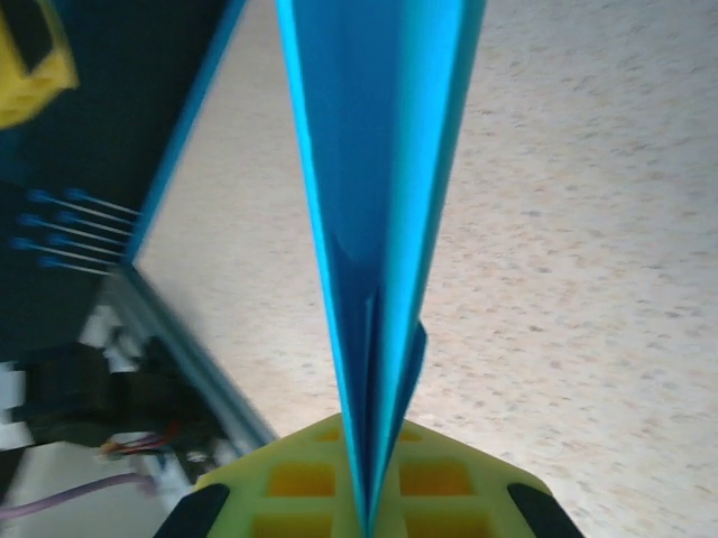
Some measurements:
In the depth comparison of the spot at pixel x=132, y=302 and the spot at pixel x=153, y=481, the closer one is the spot at pixel x=153, y=481.
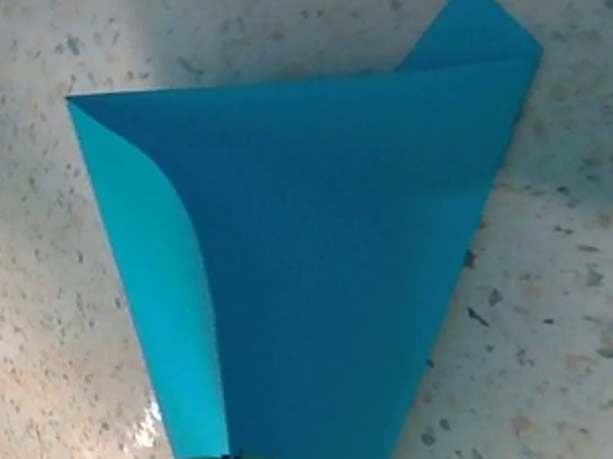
In the depth comparison of the spot at pixel x=19, y=176 and the spot at pixel x=559, y=170, the closer one is the spot at pixel x=559, y=170.
